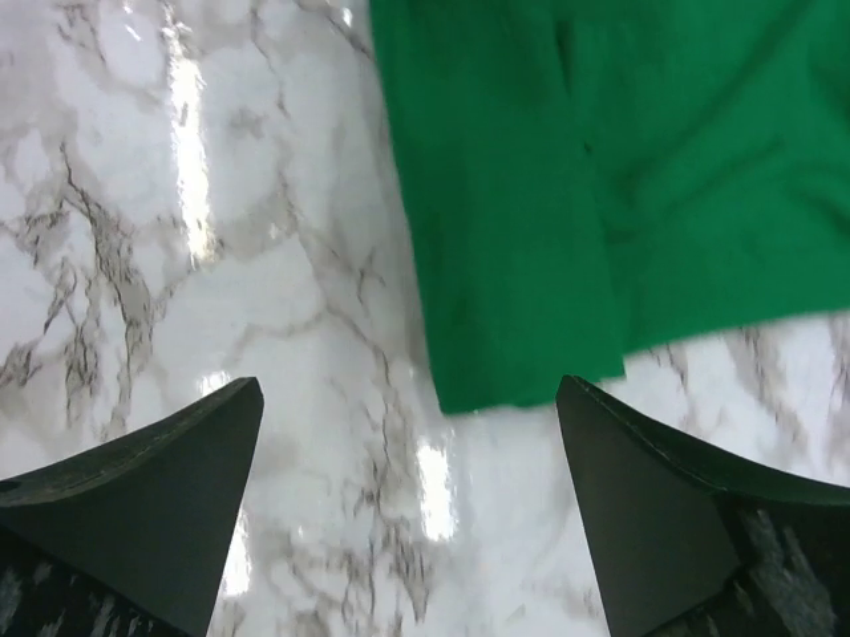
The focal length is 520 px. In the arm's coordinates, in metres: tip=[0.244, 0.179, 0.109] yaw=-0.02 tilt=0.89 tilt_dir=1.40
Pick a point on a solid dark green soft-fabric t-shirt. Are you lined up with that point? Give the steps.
Solid dark green soft-fabric t-shirt: pixel (624, 171)
Going straight down, the gripper lands at: (376, 363)
Error right in the image ≈ 0.124 m
Error up in the image ≈ 0.094 m
Image right, in the arm's axes = (cos(yaw), sin(yaw)) = (cos(-0.02), sin(-0.02)) = (1.000, -0.020)
Image up, in the arm's axes = (-sin(yaw), cos(yaw)) = (0.020, 1.000)
Move = error right × image right + error up × image up = 0.124 × (1.000, -0.020) + 0.094 × (0.020, 1.000) = (0.126, 0.092) m
New position = tip + move = (0.244, 0.179) + (0.126, 0.092) = (0.370, 0.271) m
Length of the move = √(0.126² + 0.092²) = 0.156 m
Lined up (within 0.02 m)? 0.156 ≥ 0.02, so no
